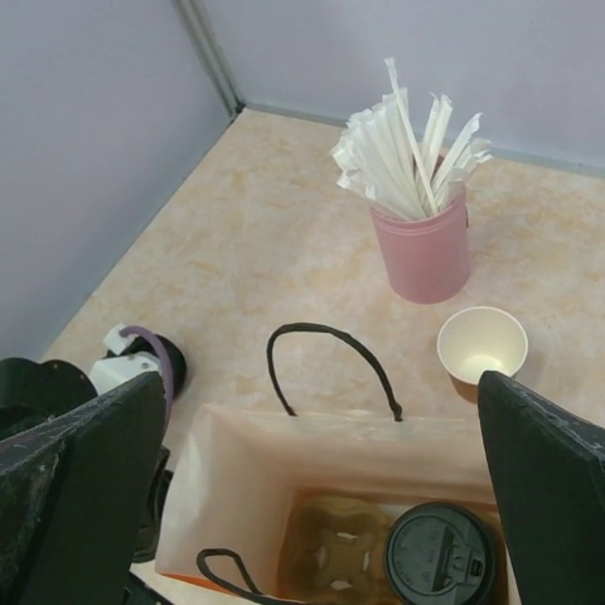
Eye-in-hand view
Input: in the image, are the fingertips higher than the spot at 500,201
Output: no
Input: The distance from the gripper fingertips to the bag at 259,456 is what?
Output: 323 millimetres
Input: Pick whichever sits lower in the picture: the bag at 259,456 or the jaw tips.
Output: the bag at 259,456
